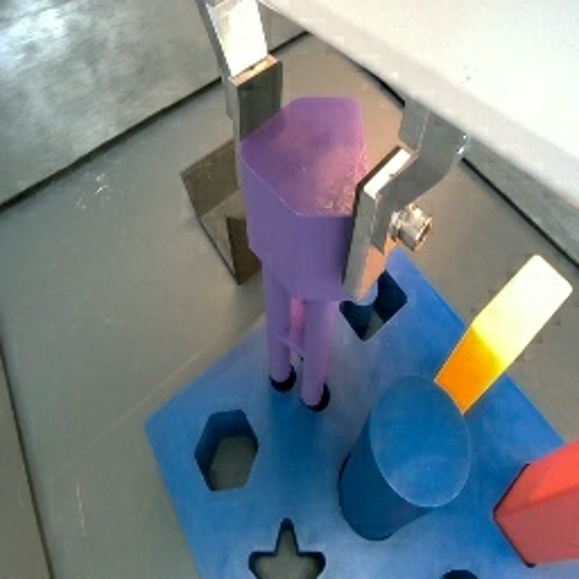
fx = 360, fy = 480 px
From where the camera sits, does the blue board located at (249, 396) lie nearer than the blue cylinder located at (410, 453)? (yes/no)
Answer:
No.
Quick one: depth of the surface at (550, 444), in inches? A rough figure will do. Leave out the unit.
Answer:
9
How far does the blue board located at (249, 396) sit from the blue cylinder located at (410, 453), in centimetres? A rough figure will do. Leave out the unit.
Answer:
14
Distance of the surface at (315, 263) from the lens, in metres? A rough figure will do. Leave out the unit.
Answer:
0.14
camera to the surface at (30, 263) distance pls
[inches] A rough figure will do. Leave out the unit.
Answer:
14
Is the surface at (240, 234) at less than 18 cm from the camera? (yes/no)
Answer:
No.
